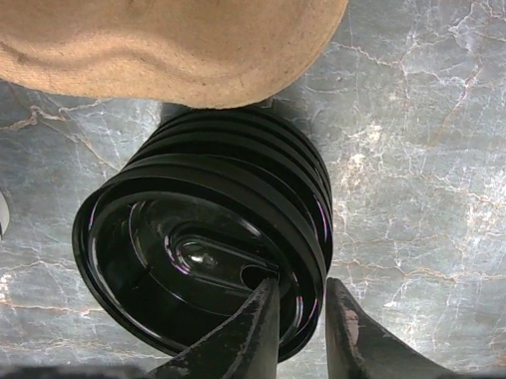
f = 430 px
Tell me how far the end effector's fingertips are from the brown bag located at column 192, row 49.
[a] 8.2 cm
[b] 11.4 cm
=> [a] 8.2 cm
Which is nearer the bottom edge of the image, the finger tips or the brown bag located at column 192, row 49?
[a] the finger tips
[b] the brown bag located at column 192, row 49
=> [a] the finger tips
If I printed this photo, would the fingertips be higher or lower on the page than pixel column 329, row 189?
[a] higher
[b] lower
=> [b] lower
